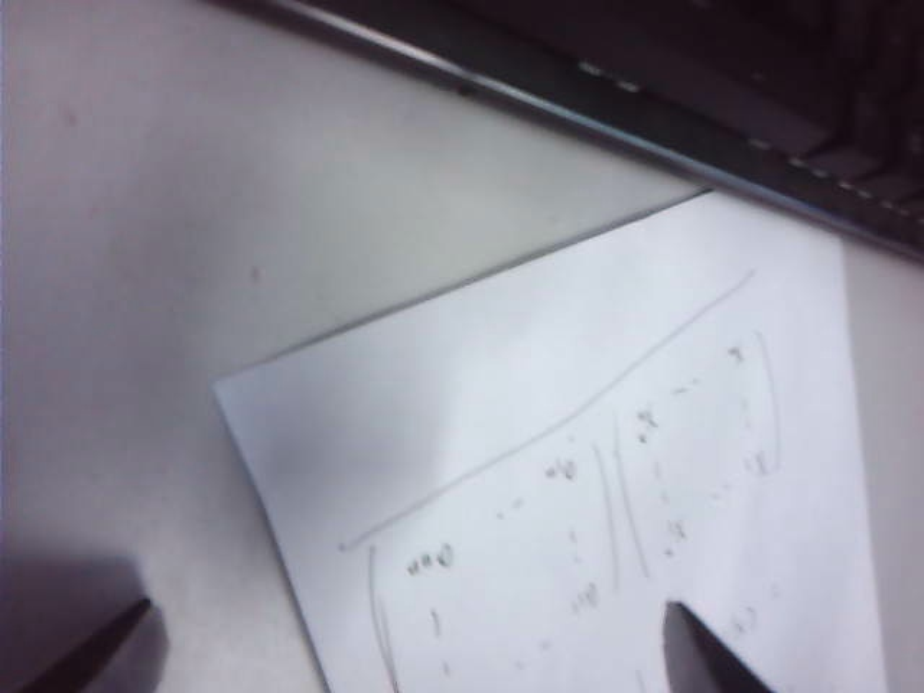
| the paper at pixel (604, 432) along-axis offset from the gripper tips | 7.1 centimeters |
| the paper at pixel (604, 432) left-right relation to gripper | Right |
